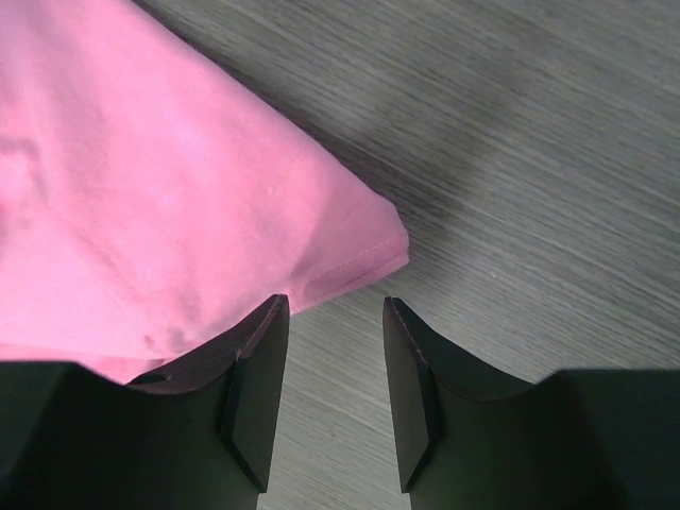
Camera-to-point (464, 79) range? (Unit: mm)
I'd say 153 millimeters.

What's the camera's distance to point (349, 368)? (Unit: mm)
It's roughly 199 millimeters from the lens.

Let me know the depth of point (324, 186). (Unit: mm)
Close to 154 millimeters.

